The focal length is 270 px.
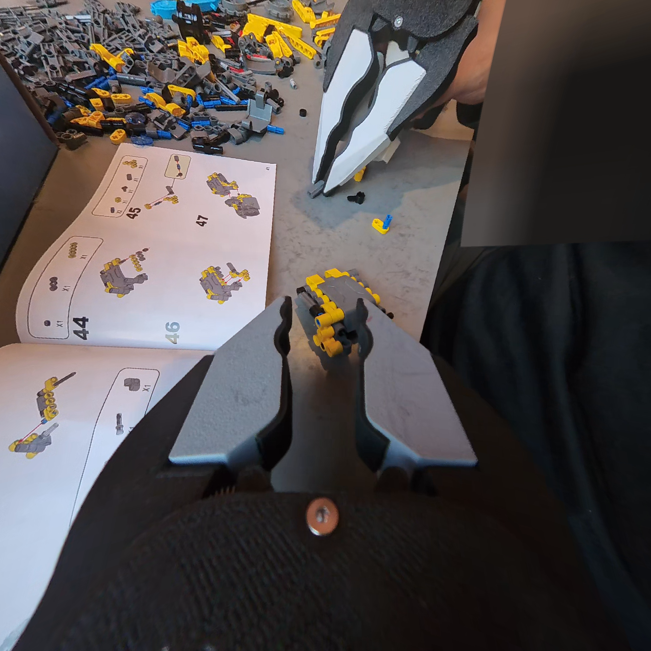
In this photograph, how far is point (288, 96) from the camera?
301mm

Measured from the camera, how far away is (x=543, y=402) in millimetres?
168

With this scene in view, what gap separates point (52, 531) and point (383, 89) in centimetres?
30.3

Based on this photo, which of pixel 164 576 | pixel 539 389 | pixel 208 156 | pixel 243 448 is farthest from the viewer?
pixel 208 156

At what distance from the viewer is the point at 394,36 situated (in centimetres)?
19.1

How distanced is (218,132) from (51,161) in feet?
0.420

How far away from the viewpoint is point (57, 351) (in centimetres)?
14.0

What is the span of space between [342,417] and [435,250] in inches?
6.45

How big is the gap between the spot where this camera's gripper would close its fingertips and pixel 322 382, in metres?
0.053

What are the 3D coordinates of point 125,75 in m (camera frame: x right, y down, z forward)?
(-0.188, -0.235, 0.256)

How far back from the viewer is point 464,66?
7.97 inches

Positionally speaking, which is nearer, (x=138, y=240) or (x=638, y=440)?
(x=638, y=440)

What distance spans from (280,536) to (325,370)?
125mm

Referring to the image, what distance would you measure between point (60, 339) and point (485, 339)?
0.908ft

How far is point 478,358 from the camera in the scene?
0.213 m

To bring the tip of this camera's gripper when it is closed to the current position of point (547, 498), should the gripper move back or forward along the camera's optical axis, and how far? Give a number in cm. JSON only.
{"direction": "back", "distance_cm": 9.6}

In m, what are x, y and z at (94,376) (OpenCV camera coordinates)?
(-0.113, 0.025, 0.133)

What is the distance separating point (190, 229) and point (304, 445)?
165 mm

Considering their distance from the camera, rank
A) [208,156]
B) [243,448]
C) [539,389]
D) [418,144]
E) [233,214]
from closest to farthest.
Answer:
[243,448]
[539,389]
[233,214]
[208,156]
[418,144]

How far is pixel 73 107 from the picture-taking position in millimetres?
232

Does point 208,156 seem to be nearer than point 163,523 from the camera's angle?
No

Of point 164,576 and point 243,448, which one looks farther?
point 243,448

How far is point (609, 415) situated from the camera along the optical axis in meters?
0.143

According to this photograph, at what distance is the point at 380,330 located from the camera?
4.15 inches

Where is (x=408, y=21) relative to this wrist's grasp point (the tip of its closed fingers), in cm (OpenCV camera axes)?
(5.4, -18.1, 2.3)

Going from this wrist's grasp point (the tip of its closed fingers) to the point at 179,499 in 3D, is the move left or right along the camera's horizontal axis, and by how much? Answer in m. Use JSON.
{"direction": "left", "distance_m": 0.030}

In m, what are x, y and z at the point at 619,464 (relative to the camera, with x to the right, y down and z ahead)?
(0.145, 0.069, 0.135)
